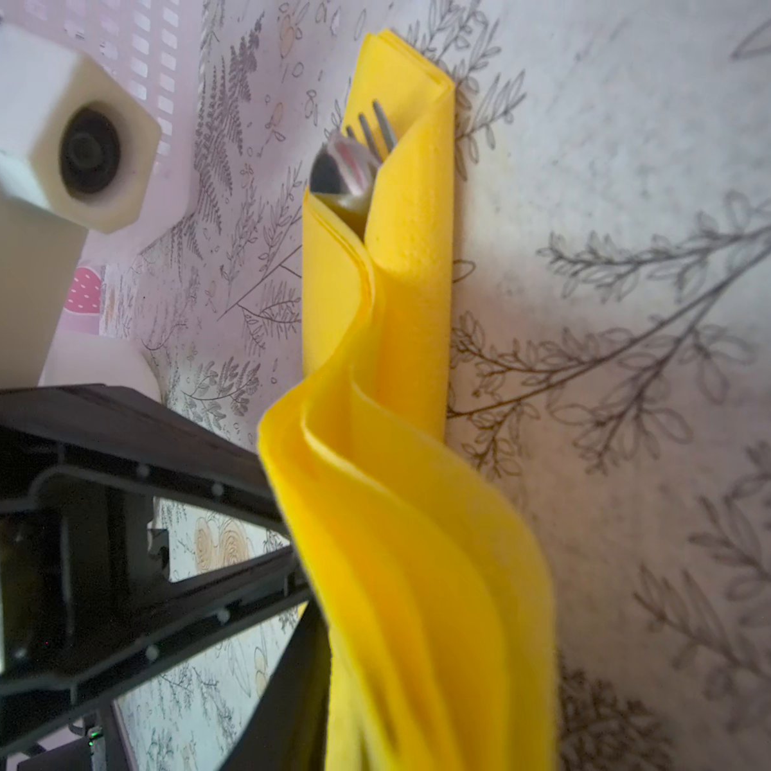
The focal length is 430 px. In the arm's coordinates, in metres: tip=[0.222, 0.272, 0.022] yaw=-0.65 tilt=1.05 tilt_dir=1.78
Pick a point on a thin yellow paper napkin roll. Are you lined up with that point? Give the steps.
Thin yellow paper napkin roll: at (473, 718)
Where the gripper would land if lowered vertically: (407, 609)
Gap right in the picture ≈ 0.035 m
Gap up in the picture ≈ 0.000 m
Picture right, in the arm's axes = (cos(yaw), sin(yaw)) = (cos(-0.65), sin(-0.65)) = (0.796, -0.605)
Picture up, in the arm's axes = (-sin(yaw), cos(yaw)) = (0.605, 0.796)
Move = gap right · picture right + gap up · picture up = 0.035 · (0.796, -0.605) + 0.000 · (0.605, 0.796) = (0.028, -0.021) m
New position = tip + move = (0.222, 0.272) + (0.028, -0.021) = (0.250, 0.251) m
Distance to move = √(0.028² + (-0.021)²) = 0.035 m
Lined up (within 0.02 m)? 0.035 ≥ 0.02, so no
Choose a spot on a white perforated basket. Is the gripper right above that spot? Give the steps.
White perforated basket: at (139, 36)
Where the gripper would land if lowered vertically: (407, 609)
Gap right in the picture ≈ -0.141 m
Gap up in the picture ≈ 0.223 m
Picture right, in the arm's axes = (cos(yaw), sin(yaw)) = (cos(-0.65), sin(-0.65)) = (0.796, -0.605)
Picture up, in the arm's axes = (-sin(yaw), cos(yaw)) = (0.605, 0.796)
Move = gap right · picture right + gap up · picture up = -0.141 · (0.796, -0.605) + 0.223 · (0.605, 0.796) = (0.023, 0.263) m
New position = tip + move = (0.222, 0.272) + (0.023, 0.263) = (0.245, 0.535) m
Distance to move = √(0.023² + 0.263²) = 0.264 m
Lined up (within 0.02 m)? 0.264 ≥ 0.02, so no
